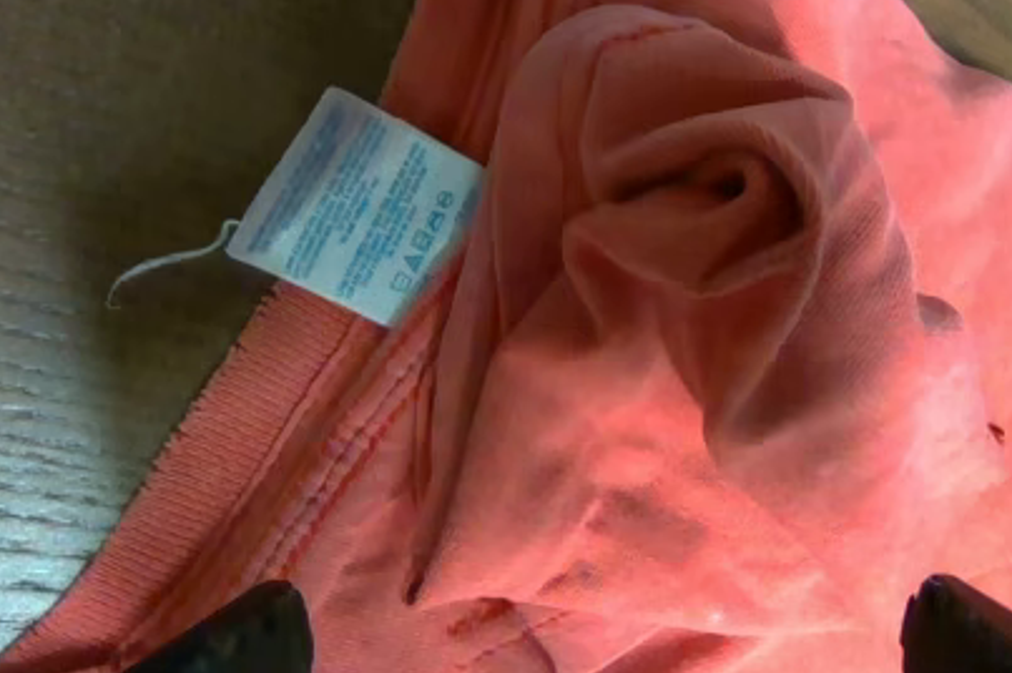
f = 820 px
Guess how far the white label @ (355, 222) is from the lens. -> Maybe 13.4 centimetres.
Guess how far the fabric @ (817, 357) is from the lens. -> Maybe 12.3 centimetres.
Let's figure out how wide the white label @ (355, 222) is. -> Looks like 3.0 centimetres.
